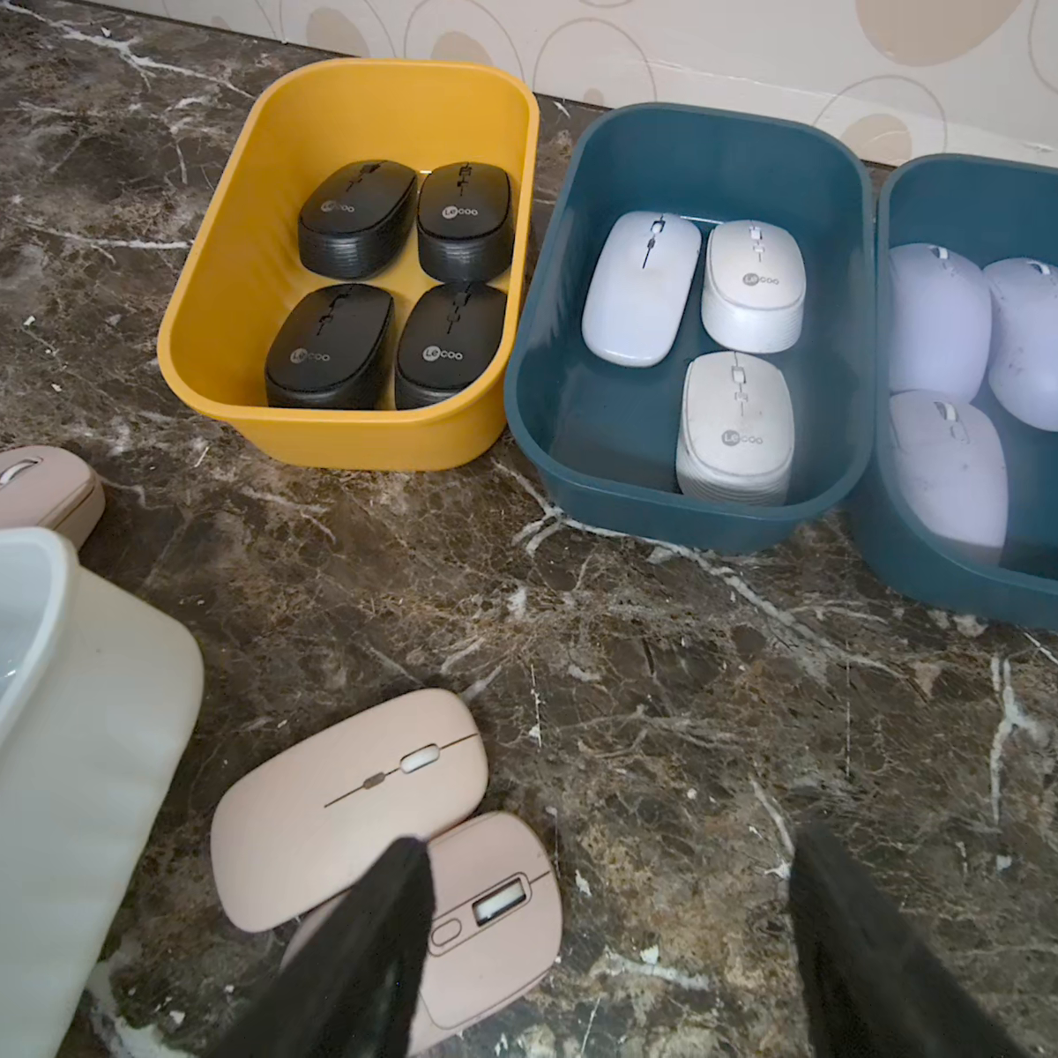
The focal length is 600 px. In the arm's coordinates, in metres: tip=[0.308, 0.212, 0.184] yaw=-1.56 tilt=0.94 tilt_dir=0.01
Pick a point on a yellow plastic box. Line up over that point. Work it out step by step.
Yellow plastic box: at (429, 115)
Where the gripper would land: (613, 859)
Gap right in the image ≈ -0.119 m
Gap up in the image ≈ 0.390 m
Image right, in the arm's axes = (cos(yaw), sin(yaw)) = (cos(-1.56), sin(-1.56)) = (0.011, -1.000)
Image up, in the arm's axes = (-sin(yaw), cos(yaw)) = (1.000, 0.011)
Move = gap right × image right + gap up × image up = -0.119 × (0.011, -1.000) + 0.390 × (1.000, 0.011) = (0.389, 0.123) m
Goal = tip + move = (0.308, 0.212) + (0.389, 0.123) = (0.697, 0.335) m
Distance to move = √(0.389² + 0.123²) = 0.408 m
Lined up to begin with (within 0.02 m)? 0.408 ≥ 0.02, so no
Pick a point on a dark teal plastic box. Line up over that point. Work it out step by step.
Dark teal plastic box: at (711, 167)
Where the gripper would land: (613, 859)
Gap right in the image ≈ 0.058 m
Gap up in the image ≈ 0.349 m
Image right, in the arm's axes = (cos(yaw), sin(yaw)) = (cos(-1.56), sin(-1.56)) = (0.011, -1.000)
Image up, in the arm's axes = (-sin(yaw), cos(yaw)) = (1.000, 0.011)
Move = gap right × image right + gap up × image up = 0.058 × (0.011, -1.000) + 0.349 × (1.000, 0.011) = (0.350, -0.054) m
Goal = tip + move = (0.308, 0.212) + (0.350, -0.054) = (0.658, 0.158) m
Distance to move = √(0.350² + (-0.054)²) = 0.354 m
Lined up to begin with (within 0.02 m)? 0.354 ≥ 0.02, so no
